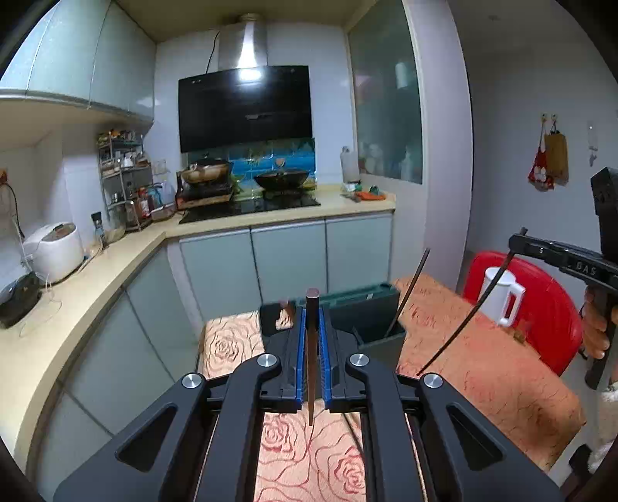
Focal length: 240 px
- depth at pixel <376, 170> (m): 1.36
- pixel <192, 221> depth (m): 1.09
- farther item, pixel <358, 374> vs pixel <331, 91>: pixel <331, 91>
